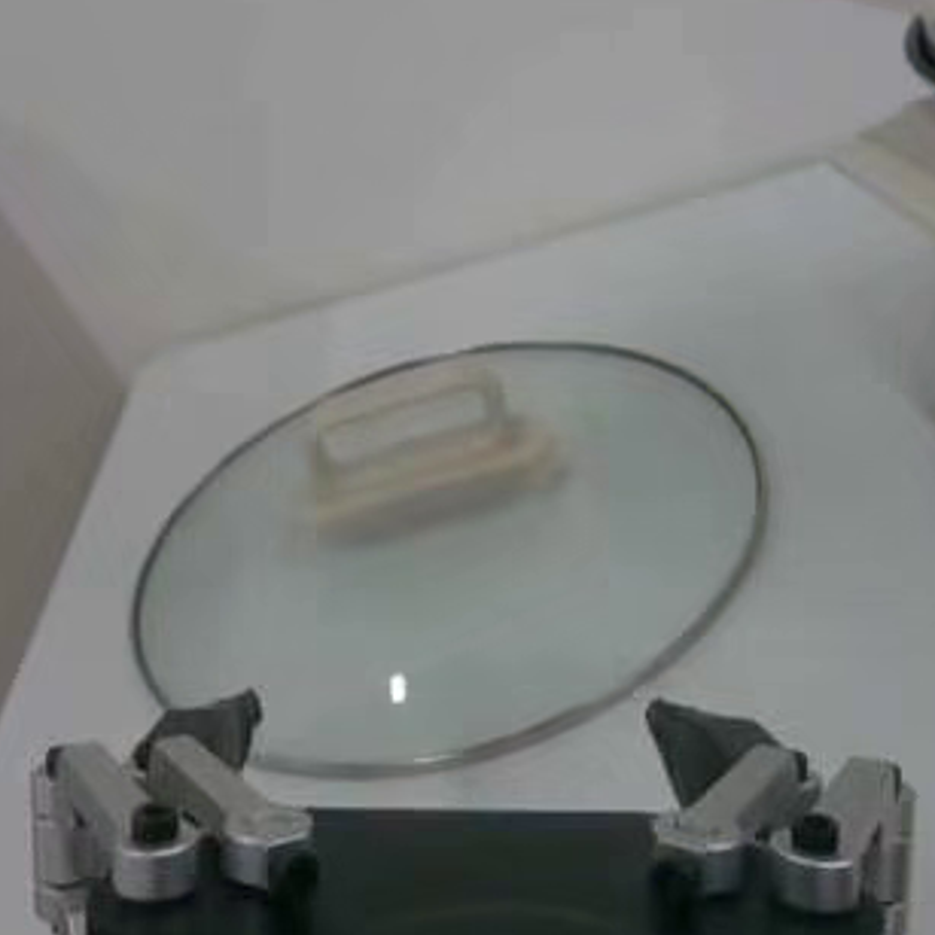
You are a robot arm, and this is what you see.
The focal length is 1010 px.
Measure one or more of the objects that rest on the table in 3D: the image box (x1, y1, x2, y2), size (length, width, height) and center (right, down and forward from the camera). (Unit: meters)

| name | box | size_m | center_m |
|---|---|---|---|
| glass pot lid | [134, 344, 764, 777] | [0.276, 0.241, 0.060] | [-0.021, 0.005, 0.430] |

